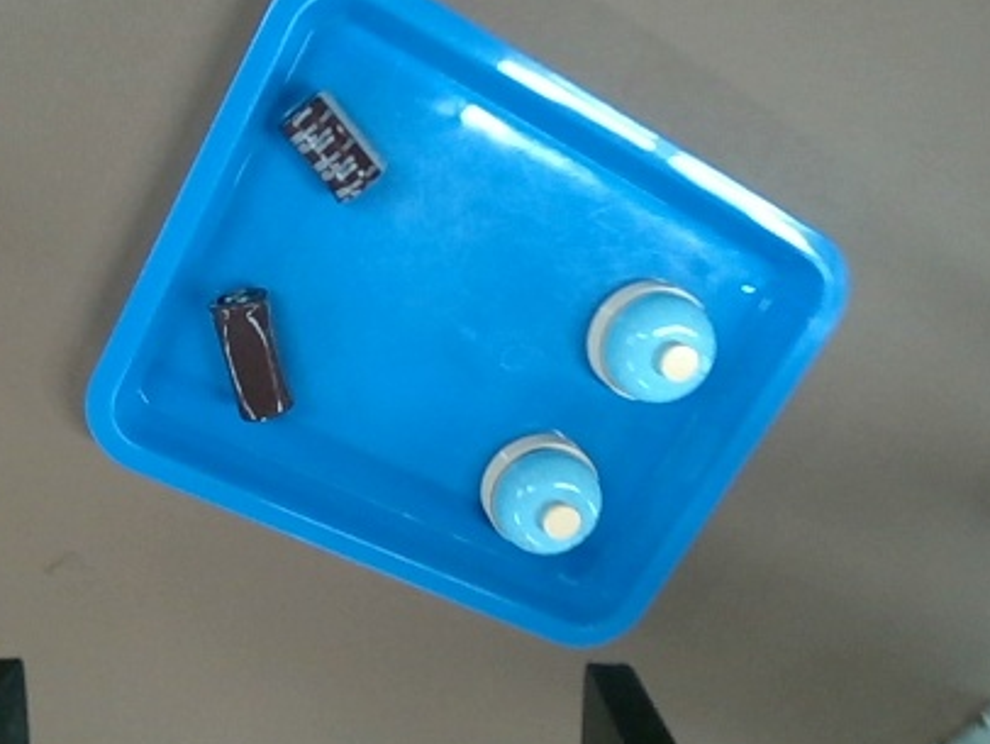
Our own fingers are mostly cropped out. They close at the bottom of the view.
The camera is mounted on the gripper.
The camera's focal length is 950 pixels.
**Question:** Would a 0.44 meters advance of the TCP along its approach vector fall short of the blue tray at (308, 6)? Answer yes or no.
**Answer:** no

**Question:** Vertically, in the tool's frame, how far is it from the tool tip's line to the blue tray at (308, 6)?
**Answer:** up 0.193 meters

